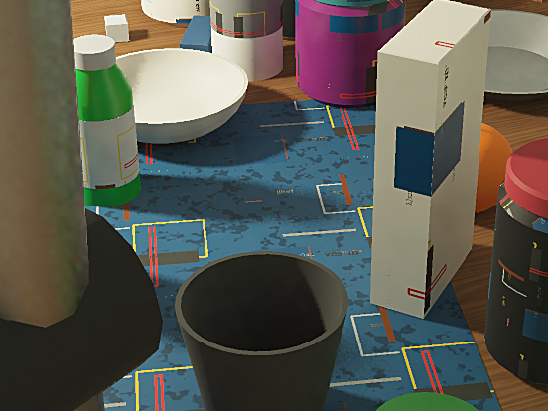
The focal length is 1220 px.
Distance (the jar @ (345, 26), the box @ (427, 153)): 27.6 cm
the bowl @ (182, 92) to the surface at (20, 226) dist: 54.8 cm
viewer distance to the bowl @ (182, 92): 98.7 cm
